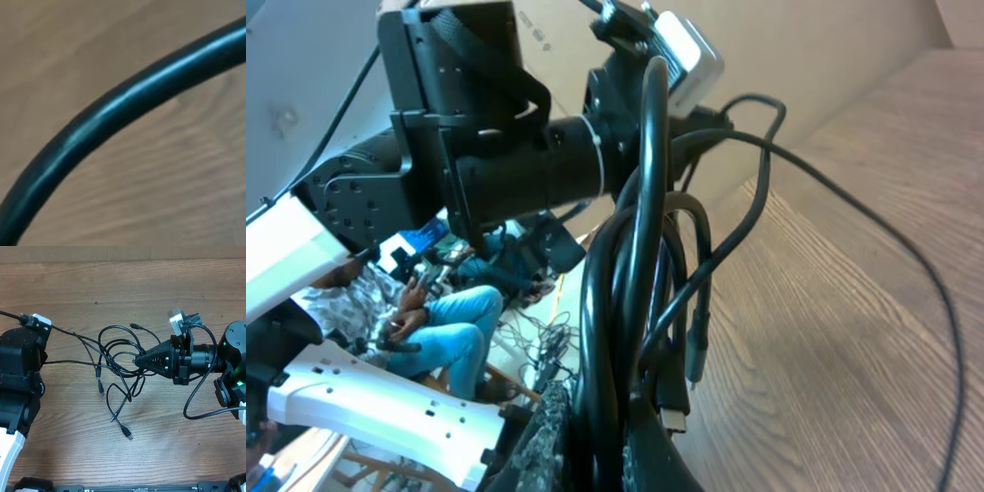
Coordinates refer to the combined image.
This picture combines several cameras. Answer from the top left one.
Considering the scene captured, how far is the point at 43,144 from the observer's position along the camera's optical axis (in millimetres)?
447

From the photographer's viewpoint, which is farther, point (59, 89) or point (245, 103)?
point (59, 89)

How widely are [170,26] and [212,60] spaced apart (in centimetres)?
34.2

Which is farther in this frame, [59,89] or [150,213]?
[59,89]

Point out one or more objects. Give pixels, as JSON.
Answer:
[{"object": "single black cord", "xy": [138, 84]}]

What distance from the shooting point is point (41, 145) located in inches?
17.61

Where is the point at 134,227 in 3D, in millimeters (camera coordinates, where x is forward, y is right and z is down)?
(380, 7, 75)

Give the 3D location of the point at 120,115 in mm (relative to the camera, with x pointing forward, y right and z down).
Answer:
(83, -1, -1)

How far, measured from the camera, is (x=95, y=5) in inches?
18.26

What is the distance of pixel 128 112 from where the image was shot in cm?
8.3

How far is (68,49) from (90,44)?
0.076 ft

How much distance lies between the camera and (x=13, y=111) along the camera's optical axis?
0.478 m

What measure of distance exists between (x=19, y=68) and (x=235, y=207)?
0.242 m

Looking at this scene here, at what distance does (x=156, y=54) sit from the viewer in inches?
16.34

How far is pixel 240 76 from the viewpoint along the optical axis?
1.233ft

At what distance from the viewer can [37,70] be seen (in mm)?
477

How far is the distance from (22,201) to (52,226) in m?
0.341
